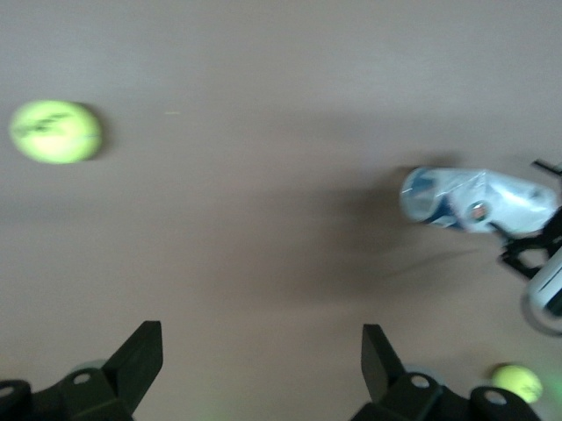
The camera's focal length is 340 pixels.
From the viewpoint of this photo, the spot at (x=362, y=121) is 18.2 in away.
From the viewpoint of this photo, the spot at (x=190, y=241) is 18.5 in away.
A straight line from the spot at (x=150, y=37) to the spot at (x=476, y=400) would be 17.1 in long.
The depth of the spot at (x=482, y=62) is 18.5 in.
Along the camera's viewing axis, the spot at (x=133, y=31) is 14.8 in out.
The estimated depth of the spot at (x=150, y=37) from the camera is 15.0 in.
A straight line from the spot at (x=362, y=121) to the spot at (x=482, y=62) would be 7.5 in long.
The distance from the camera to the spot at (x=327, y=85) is 17.3 in.
